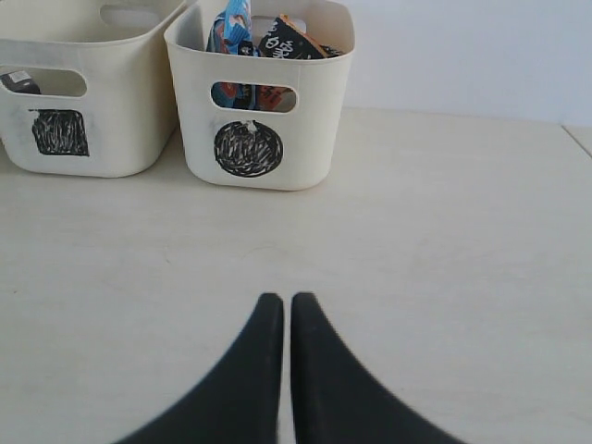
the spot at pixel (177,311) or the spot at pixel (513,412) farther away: the spot at pixel (177,311)
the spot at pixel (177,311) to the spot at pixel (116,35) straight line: 0.453 m
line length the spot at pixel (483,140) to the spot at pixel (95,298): 0.496 m
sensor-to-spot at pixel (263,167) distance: 0.453 m
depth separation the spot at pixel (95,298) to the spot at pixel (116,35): 0.284 m
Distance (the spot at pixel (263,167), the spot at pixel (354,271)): 0.141 m
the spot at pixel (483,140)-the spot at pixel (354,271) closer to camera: the spot at pixel (354,271)
